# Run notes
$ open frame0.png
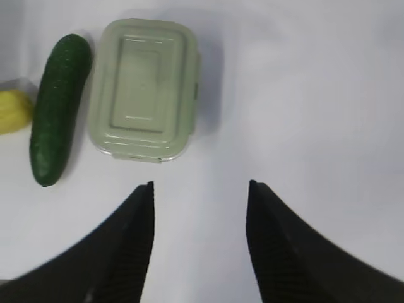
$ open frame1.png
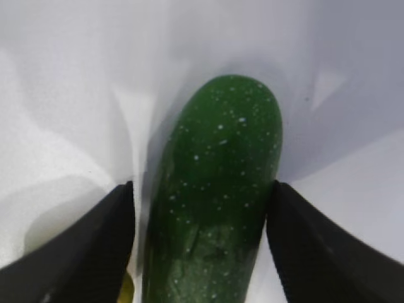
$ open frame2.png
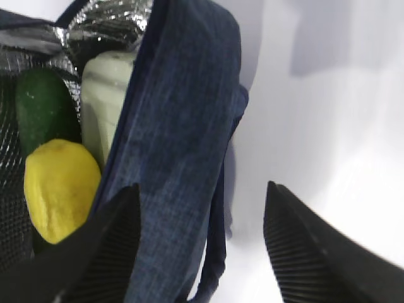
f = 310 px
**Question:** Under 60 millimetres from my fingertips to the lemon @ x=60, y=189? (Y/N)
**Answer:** N

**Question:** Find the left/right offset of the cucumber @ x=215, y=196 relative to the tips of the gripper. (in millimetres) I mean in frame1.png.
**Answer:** 4 millimetres right

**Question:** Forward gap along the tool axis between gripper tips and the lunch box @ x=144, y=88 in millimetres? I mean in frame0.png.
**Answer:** 205 millimetres

